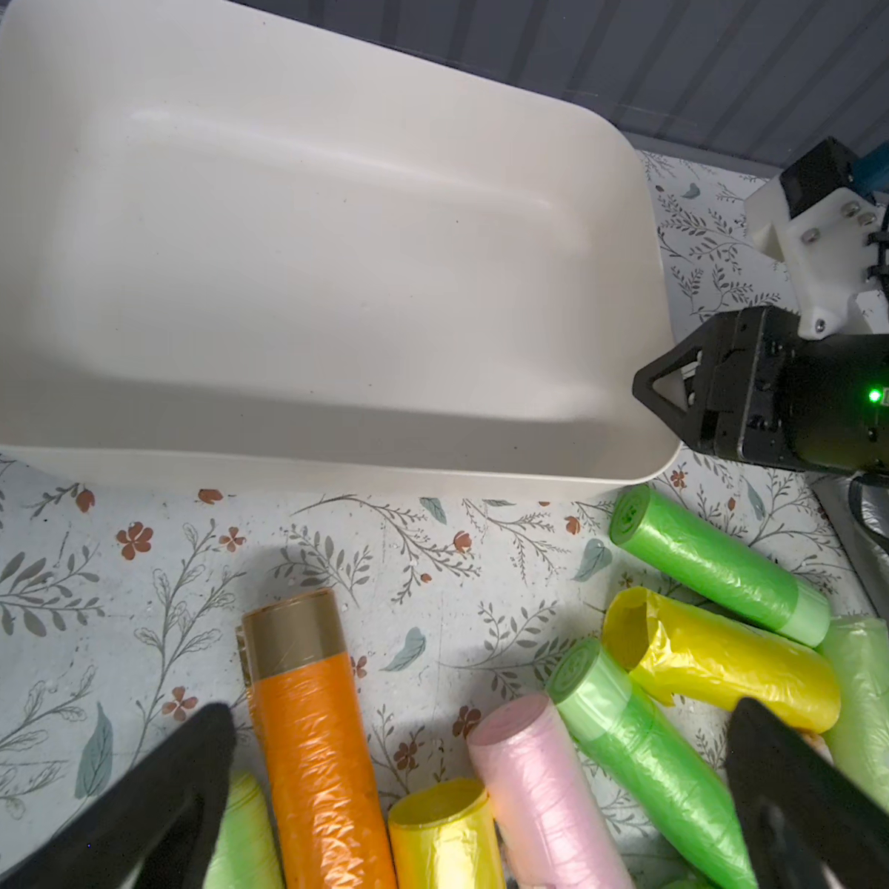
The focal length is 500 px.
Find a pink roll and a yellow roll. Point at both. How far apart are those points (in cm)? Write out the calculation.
Pink roll: at (558, 841), depth: about 22.6 cm
Yellow roll: at (687, 653), depth: about 27.4 cm
Offset in the image plane: about 9.9 cm
Depth offset = 27.4 - 22.6 = 4.8 cm
Distance = sqrt(offset in the image plane^2 + depth offset^2) = sqrt(9.9^2 + 4.8^2) = 11.0 cm
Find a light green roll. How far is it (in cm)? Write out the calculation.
Position in the image: (657, 529)
Edges: (616, 506), (826, 631)
Size in the image = sqrt((826 - 616)^2 + (631 - 506)^2) = 244 px
Real size: about 15.3 cm
Depth = focal length * real size / size in the image = 500 * 15.3 / 244 = 31.4 cm
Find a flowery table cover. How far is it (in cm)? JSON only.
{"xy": [0, 613], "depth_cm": 22.9}
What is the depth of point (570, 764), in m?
0.240
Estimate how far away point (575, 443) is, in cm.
34.2
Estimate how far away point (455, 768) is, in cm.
26.5
